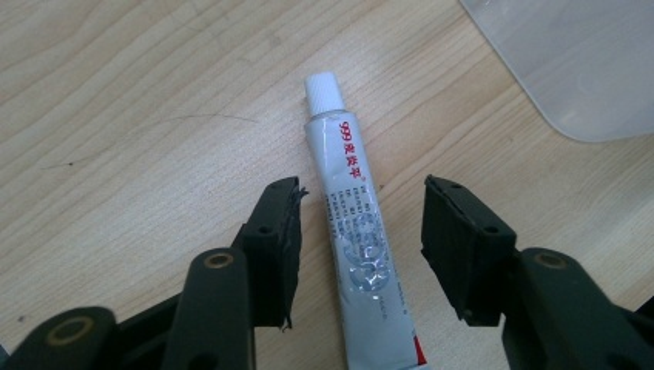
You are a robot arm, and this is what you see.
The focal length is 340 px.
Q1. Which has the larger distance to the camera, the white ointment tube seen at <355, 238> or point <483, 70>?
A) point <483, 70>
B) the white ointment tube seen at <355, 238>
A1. A) point <483, 70>

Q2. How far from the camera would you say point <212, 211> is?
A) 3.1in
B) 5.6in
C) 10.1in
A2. B) 5.6in

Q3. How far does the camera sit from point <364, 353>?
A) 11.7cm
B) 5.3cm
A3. A) 11.7cm

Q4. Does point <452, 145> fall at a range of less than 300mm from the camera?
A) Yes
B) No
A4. A) Yes

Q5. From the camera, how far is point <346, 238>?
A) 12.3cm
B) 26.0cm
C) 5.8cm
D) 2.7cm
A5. A) 12.3cm

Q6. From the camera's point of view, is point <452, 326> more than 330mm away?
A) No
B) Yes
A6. A) No

